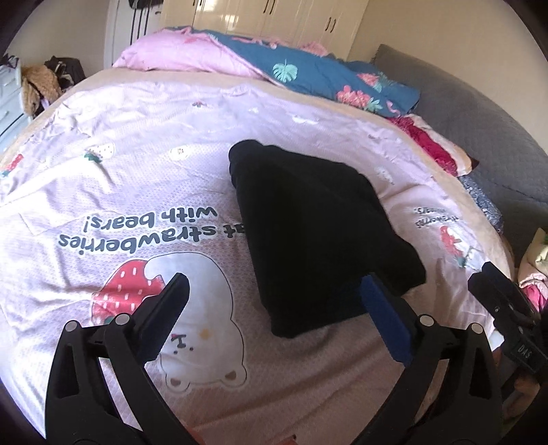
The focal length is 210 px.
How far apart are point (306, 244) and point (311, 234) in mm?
13

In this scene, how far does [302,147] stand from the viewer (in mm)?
436

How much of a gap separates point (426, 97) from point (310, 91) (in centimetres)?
105.6

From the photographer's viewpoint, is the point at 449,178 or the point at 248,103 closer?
the point at 248,103

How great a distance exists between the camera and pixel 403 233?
1.090 feet

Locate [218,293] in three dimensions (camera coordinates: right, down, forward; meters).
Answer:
(-0.056, 0.075, 0.196)

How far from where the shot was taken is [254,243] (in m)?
0.20

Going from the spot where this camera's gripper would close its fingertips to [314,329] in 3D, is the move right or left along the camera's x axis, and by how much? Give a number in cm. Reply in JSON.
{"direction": "right", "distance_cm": 4.0}

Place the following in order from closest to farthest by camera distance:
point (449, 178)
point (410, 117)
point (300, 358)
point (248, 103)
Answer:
point (300, 358) < point (248, 103) < point (449, 178) < point (410, 117)

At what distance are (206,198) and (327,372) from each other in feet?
0.82

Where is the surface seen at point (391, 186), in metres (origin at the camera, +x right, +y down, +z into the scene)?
(0.267, -0.071, 0.423)

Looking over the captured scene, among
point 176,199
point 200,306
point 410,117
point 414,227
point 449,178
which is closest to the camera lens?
point 200,306

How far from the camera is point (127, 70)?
0.72 metres

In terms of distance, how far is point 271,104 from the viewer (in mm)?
554

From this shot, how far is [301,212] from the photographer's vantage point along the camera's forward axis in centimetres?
22.2

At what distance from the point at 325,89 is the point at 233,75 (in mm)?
453

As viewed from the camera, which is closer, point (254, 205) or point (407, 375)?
point (407, 375)

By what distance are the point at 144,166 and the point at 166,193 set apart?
7.5 cm

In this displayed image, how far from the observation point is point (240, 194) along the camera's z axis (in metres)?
0.24

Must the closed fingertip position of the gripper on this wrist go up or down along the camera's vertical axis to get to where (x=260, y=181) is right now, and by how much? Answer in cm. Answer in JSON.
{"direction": "up", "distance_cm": 7.7}

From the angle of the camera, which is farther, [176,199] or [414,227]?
[414,227]

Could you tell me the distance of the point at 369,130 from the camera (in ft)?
2.18

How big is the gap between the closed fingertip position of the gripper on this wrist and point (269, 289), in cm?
5.6

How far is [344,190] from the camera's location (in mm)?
269

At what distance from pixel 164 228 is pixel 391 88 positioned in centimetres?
140.8

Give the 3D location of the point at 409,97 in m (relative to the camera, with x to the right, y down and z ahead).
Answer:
(0.946, -0.838, 1.064)

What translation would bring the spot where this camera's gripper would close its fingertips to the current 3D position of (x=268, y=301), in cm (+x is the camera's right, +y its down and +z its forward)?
(-0.5, 3.8, 4.5)
